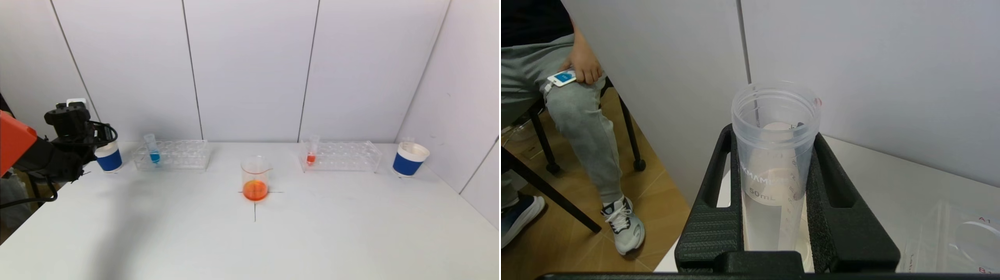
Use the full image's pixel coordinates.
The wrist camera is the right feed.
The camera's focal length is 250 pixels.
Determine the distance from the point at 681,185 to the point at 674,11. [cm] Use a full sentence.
The point at 681,185 and the point at 674,11 sit about 75.8cm from each other.
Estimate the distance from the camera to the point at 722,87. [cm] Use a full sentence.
Seen from the camera, the point at 722,87 lies at a depth of 40.2cm.
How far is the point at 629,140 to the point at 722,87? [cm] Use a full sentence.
Between the point at 629,140 and the point at 722,87, the distance is 137.8cm.
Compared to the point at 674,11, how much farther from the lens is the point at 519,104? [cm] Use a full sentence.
The extra depth of the point at 519,104 over the point at 674,11 is 71.4cm.
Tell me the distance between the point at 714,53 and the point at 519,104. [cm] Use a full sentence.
Taking depth into account, the point at 714,53 and the point at 519,104 are 115.8cm apart.
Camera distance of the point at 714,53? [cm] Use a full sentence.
The distance from the camera to the point at 714,53 is 35.6cm.
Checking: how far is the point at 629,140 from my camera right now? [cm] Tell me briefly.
From the lens, the point at 629,140 is about 158.1cm away.
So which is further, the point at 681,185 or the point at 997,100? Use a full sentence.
When the point at 681,185 and the point at 997,100 are compared by camera distance, the farther is the point at 681,185.
